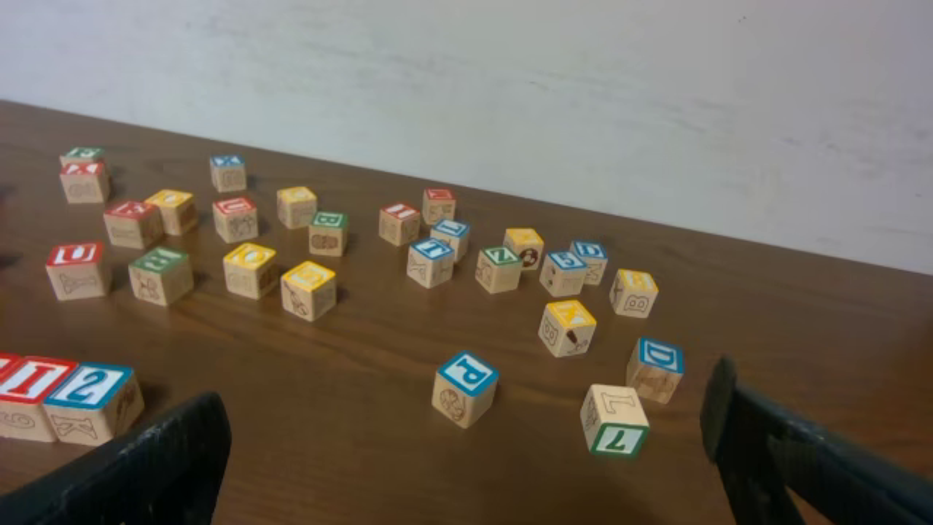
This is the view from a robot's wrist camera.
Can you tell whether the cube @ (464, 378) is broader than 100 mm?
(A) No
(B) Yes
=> A
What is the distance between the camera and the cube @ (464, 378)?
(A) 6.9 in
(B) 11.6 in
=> B
